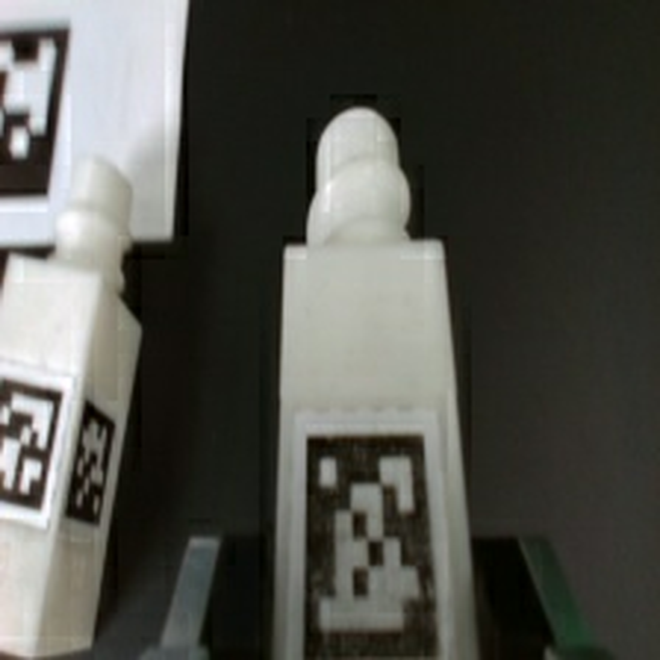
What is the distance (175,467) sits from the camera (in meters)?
0.159

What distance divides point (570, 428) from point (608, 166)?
0.062 metres

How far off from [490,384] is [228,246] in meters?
0.100

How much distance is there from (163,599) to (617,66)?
0.204 meters

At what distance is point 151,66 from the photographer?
0.191 metres

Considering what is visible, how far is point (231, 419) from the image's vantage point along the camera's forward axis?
0.530ft

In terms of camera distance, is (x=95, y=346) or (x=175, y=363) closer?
(x=95, y=346)

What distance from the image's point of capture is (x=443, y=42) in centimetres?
19.1

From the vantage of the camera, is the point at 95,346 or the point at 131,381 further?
the point at 131,381

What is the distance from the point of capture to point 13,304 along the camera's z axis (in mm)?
142

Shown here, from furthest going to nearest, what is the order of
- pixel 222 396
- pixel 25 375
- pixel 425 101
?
1. pixel 425 101
2. pixel 222 396
3. pixel 25 375

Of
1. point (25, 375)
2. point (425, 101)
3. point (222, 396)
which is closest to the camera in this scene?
point (25, 375)

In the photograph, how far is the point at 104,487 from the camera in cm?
15.3

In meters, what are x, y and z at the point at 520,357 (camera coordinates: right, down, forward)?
(0.066, 0.007, 0.165)

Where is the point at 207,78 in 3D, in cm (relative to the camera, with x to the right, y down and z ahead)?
(-5.2, -5.7, 19.1)

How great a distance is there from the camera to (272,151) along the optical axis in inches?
7.23

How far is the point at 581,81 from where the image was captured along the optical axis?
0.186m

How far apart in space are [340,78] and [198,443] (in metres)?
0.098

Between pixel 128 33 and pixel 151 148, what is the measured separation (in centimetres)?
3.4

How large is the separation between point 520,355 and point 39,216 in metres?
0.181

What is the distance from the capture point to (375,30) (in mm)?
193

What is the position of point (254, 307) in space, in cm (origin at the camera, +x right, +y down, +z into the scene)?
(-2.9, -0.3, 17.0)
